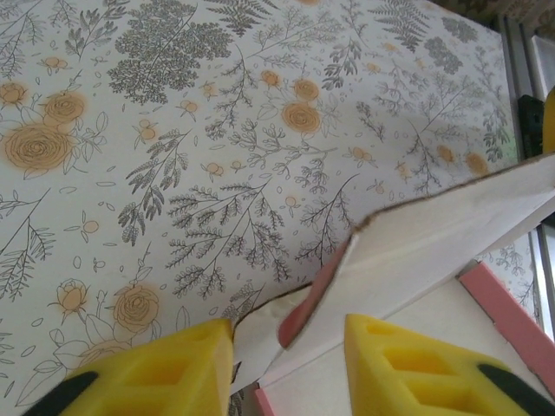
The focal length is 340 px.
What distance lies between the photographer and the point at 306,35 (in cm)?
39.6

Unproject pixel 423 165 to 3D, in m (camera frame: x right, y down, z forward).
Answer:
(0.146, -0.044, 0.344)

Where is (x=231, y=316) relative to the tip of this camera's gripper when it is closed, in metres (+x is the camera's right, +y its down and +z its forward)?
(-0.034, 0.038, 0.132)

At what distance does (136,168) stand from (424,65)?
0.38m

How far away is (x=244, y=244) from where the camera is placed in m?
0.25

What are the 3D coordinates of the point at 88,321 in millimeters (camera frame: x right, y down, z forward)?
(-117, 68, 203)

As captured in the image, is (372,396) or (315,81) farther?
(315,81)

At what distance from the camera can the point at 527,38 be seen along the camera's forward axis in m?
0.55

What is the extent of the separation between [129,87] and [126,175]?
9.1 centimetres

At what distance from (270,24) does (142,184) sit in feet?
0.83

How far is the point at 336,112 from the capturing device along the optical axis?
13.64 inches

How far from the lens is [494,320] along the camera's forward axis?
262mm

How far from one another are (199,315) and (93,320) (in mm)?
64

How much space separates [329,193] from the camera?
295mm

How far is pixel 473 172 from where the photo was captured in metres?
0.36

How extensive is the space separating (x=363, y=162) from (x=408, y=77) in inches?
6.39

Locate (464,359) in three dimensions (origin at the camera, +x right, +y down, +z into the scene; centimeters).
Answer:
(3.6, 3.0, 6.6)

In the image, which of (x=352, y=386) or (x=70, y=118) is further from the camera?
(x=70, y=118)

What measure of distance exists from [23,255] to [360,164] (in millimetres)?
272

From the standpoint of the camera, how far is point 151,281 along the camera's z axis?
223mm

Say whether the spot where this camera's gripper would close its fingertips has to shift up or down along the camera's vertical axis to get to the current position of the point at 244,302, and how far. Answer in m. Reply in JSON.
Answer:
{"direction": "down", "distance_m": 0.030}

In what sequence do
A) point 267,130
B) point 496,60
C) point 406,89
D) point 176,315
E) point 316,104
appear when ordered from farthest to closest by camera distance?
1. point 496,60
2. point 406,89
3. point 316,104
4. point 267,130
5. point 176,315

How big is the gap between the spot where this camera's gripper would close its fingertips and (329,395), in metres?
0.15

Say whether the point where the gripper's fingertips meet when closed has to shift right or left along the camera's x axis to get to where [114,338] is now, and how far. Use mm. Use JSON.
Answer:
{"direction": "left", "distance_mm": 102}

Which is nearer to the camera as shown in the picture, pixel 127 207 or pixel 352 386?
pixel 352 386

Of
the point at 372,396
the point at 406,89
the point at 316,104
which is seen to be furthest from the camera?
the point at 406,89

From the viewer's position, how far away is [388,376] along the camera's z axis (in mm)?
61
